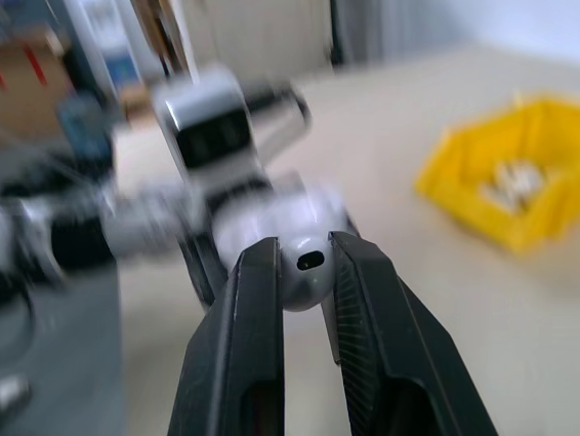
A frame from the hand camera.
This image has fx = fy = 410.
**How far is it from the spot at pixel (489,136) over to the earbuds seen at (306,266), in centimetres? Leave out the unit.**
37.1

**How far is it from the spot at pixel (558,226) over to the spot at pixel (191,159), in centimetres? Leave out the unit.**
29.8

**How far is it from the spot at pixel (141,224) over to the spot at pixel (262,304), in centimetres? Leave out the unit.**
22.3

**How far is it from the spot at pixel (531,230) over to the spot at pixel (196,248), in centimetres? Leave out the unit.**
25.7

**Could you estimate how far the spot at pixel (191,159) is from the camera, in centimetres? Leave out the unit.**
21.5

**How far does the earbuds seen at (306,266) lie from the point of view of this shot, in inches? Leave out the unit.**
3.7

